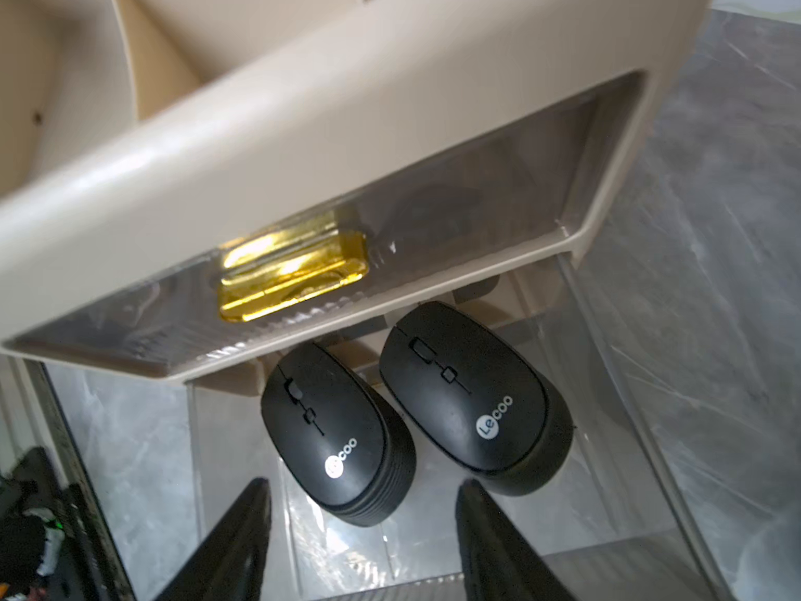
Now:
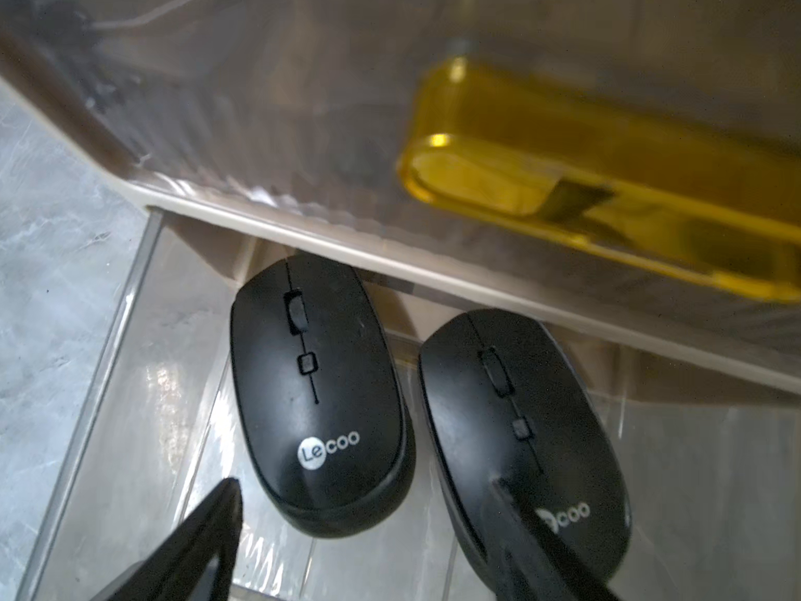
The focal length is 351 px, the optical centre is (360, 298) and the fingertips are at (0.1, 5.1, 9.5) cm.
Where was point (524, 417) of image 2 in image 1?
[448, 366]
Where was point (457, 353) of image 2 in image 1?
[396, 353]
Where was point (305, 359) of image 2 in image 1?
[307, 414]
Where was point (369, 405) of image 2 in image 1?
[354, 418]
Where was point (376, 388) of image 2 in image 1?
[355, 405]
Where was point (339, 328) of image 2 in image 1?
[319, 384]
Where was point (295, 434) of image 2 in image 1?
[321, 461]
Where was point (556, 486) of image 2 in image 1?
[483, 397]
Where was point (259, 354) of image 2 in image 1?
[283, 428]
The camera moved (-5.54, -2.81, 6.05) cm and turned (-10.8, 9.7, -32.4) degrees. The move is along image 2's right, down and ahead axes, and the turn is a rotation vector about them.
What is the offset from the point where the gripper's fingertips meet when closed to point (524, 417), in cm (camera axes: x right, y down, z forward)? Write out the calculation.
Same point in image 1: (448, 366)
Lens distortion: small
Corrected for the turn = (448, 366) rotated by (10.8, -9.7, 32.4) degrees = (359, 320)
Disparity in x = 359 − 524 = -165 px
Pixels from centre = 359 − 360 = -1 px
Depth = (focal length × move right − pixels from centre × move ahead) / disparity = (351 × (-5.54) − (-1) × 6.05) / (-165) = (-1944.54 − (-6.05)) / (-165) = -1938.49 / (-165) = 11.7 cm
Right of the camera ≈ 5.5 cm
Down from the camera ≈ 3.7 cm
Offset = (right, down, depth) − fingertips = (5.5, 3.7, 11.7) − (0.1, 5.1, 9.5) = (5.4, -1.4, 2.2) cm
Is that point where the fingertips would close? no
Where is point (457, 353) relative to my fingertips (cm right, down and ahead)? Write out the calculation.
Same point in image 1: (396, 353)
Lens distortion: small
Corrected for the turn = (396, 353) rotated by (10.8, -9.7, 32.4) degrees = (323, 284)
Disparity in x = 323 − 457 = -134 px
Pixels from centre = 323 − 360 = -37 px
Depth = (focal length × move right − pixels from centre × move ahead) / disparity = (351 × (-5.54) − (-37) × 6.05) / (-134) = (-1944.54 − (-223.85)) / (-134) = -1720.69 / (-134) = 12.8 cm
Right of the camera = (x − centre x) × depth / focal length = (457 − 360) × 12.8 / 351 = 3.5 cm
Down from the camera = (y − centre y) × depth / focal length = (353 − 298) × 12.8 / 351 = 2.0 cm
Offset = (right, down, depth) − fingertips = (3.5, 2.0, 12.8) − (0.1, 5.1, 9.5) = (3.4, -3.1, 3.3) cm
Is that point where the fingertips would close? no
